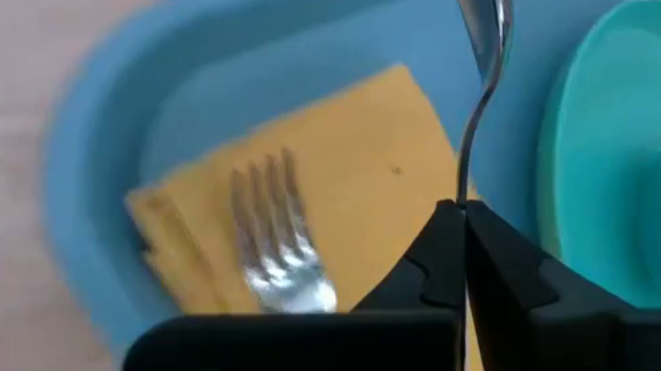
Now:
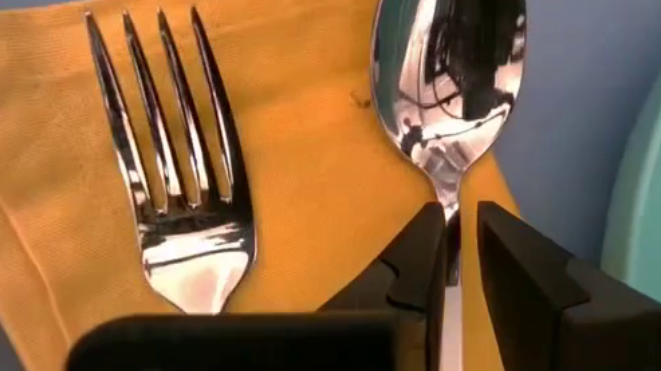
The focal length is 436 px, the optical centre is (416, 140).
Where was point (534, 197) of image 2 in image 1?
[481, 196]
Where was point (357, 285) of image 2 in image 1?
on the gripper
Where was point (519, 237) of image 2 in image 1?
on the gripper
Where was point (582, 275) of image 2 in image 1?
on the gripper
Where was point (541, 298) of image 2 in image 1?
on the gripper
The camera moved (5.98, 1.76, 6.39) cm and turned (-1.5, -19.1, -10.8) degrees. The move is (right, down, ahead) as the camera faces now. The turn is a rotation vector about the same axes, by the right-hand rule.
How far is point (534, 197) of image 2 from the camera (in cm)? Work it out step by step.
Same point in image 1: (481, 196)
Lens distortion: small
With the camera's turn undone = (481, 196) rotated by (1.5, 19.1, 10.8) degrees = (630, 217)
Parallax in x = 630 - 534 = 96 px
Pixels from centre = 630 - 416 = 214 px
Depth = (focal length * move right - pixels from centre * move ahead) / parallax = (436 * 5.98 - 214 * 6.39) / 96 = (2607.28 - 1367.46) / 96 = 1239.82 / 96 = 12.9 cm
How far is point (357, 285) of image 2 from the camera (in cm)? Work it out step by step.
Same point in image 1: it moves with the camera, so can't triangulate
Depth ~ 6.6 cm
